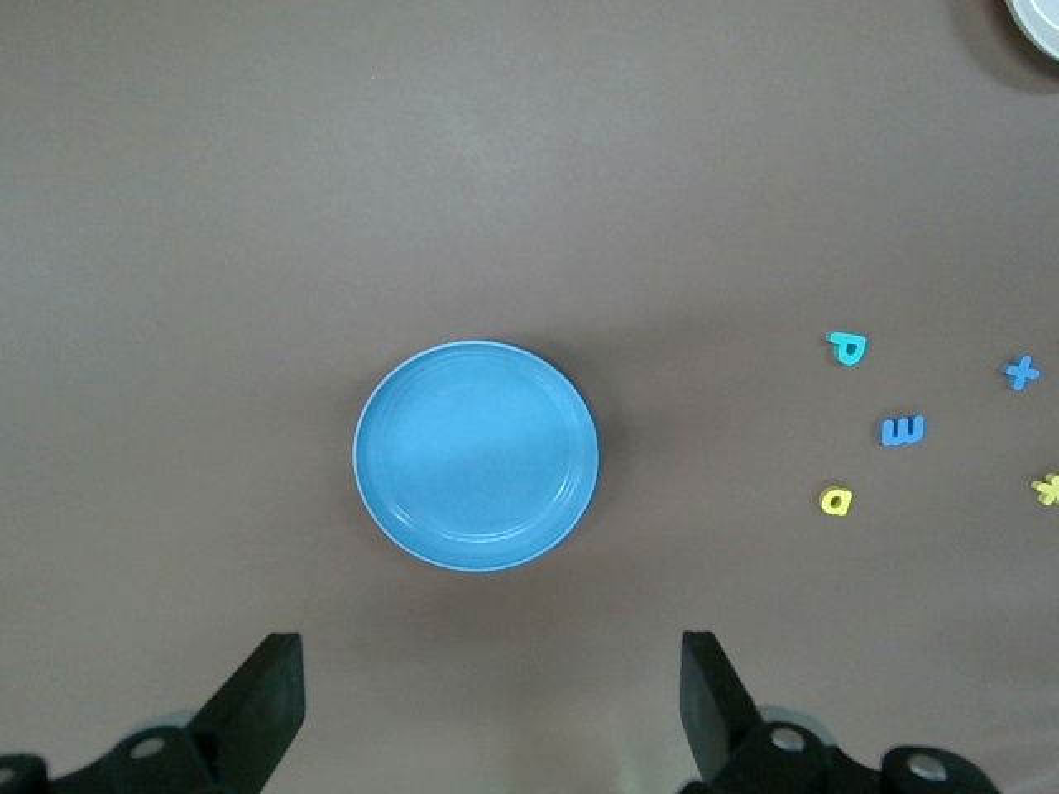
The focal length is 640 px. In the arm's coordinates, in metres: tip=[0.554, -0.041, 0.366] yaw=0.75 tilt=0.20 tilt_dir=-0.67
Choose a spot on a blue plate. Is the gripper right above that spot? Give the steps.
Blue plate: pixel (475, 445)
Spot straight below the gripper: (506, 355)
Error right in the picture ≈ -0.028 m
Error up in the picture ≈ -0.077 m
Picture right, in the arm's axes = (cos(yaw), sin(yaw)) = (cos(0.75), sin(0.75)) = (0.732, 0.682)
Picture up, in the arm's axes = (-sin(yaw), cos(yaw)) = (-0.682, 0.732)
Move = error right * picture right + error up * picture up = -0.028 * (0.732, 0.682) + (-0.077) * (-0.682, 0.732) = (0.032, -0.075) m
Target = tip + move = (0.554, -0.041) + (0.032, -0.075) = (0.586, -0.116) m
Distance to move = sqrt(0.032^2 + (-0.075)^2) = 0.082 m
Lined up (within 0.02 m)? 0.082 >= 0.02, so no
